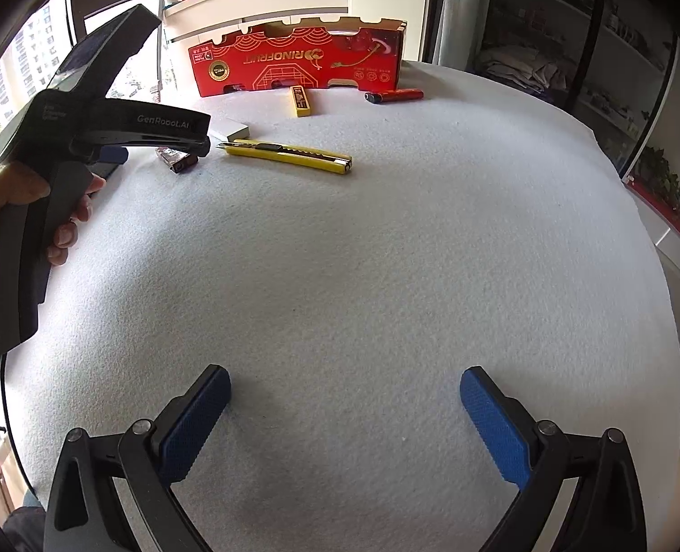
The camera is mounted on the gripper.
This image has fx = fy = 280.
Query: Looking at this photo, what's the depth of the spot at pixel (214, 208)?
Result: Around 17 cm.
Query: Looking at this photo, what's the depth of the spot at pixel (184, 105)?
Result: Around 31 cm.
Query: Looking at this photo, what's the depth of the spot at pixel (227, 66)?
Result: Around 28 cm.
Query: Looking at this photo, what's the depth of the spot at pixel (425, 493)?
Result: Around 8 cm.
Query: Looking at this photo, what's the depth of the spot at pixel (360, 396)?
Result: Around 11 cm.
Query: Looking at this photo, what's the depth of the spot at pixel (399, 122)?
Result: Around 24 cm.
